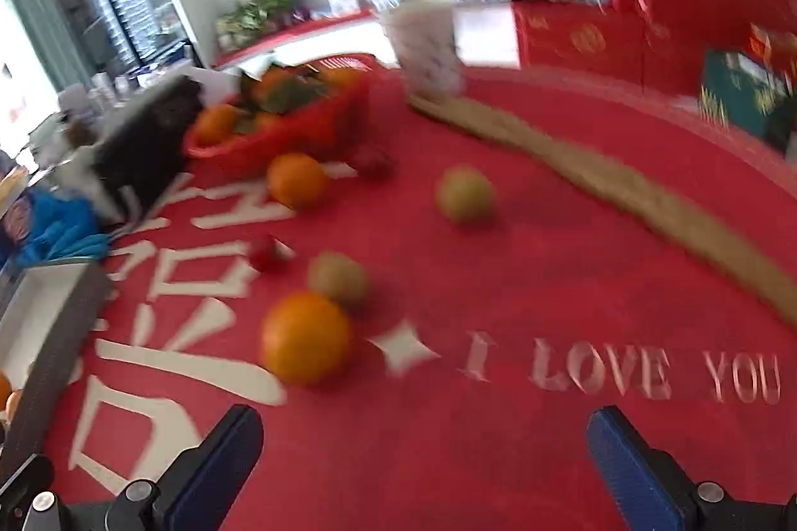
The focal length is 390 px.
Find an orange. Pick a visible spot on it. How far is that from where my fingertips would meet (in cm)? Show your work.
Where the fingertips would meet: pixel (427, 403), depth ~ 12.9 cm
Orange: pixel (304, 335), depth ~ 14.4 cm
Forward = object depth - fingertip depth = 14.4 - 12.9 = 1.5 cm
Right of the fingertips ~ -4.6 cm
Down from the fingertips ~ -2.1 cm
Total distance = sqrt(forward**2 + right**2 + down**2) = sqrt(1.5**2 + (-4.6)**2 + (-2.1)**2) = 5.3 cm
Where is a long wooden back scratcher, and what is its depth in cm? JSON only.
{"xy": [669, 214], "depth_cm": 16.8}
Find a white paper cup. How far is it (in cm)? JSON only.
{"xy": [418, 27], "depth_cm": 25.6}
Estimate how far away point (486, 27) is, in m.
1.193
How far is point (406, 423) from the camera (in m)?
0.143
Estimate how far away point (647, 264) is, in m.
0.163
